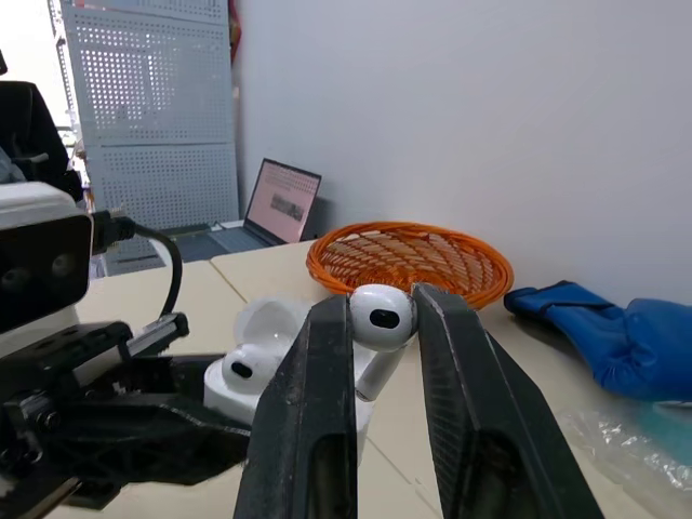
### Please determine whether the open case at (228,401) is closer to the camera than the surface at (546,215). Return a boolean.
true

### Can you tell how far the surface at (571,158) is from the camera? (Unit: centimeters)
Looks like 56.2 cm.

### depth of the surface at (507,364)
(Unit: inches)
Somewhere near 2.8 in.

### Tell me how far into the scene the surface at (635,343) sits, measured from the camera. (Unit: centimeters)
About 37.9 cm.

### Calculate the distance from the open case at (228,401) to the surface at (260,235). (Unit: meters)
Approximately 1.069 m.

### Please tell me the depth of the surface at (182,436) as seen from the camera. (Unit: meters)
Roughly 0.113 m.

